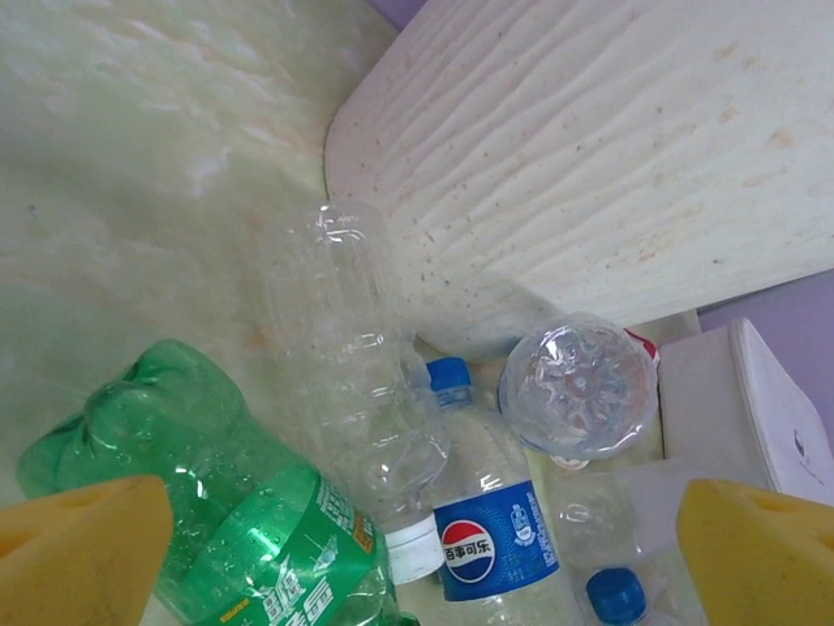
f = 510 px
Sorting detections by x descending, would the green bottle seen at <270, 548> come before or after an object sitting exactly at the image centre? after
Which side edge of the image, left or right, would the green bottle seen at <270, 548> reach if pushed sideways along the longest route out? right
